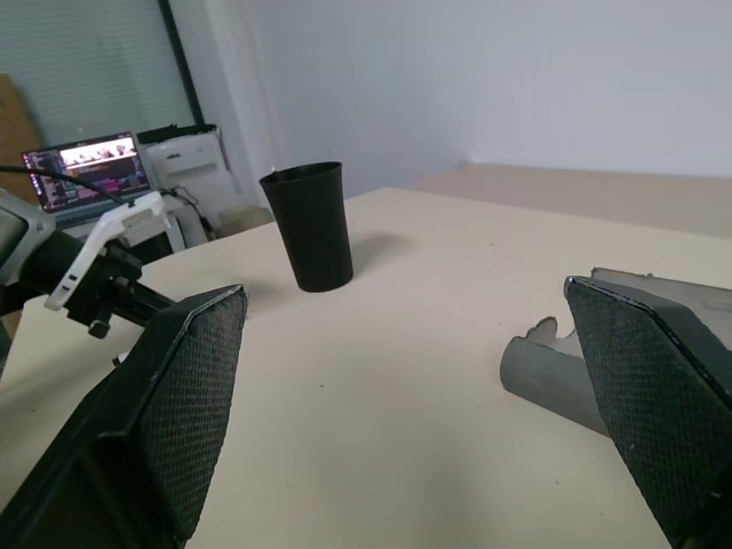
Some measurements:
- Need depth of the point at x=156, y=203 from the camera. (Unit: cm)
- Close to 34.5 centimeters.
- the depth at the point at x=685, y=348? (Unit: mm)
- It's 65 millimeters away.
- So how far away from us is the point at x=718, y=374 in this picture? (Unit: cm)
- Around 6.1 centimeters.
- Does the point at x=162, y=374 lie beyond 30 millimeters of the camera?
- yes
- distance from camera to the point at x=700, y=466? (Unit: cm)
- It's 6.2 centimeters away.
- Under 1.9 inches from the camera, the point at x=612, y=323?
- no
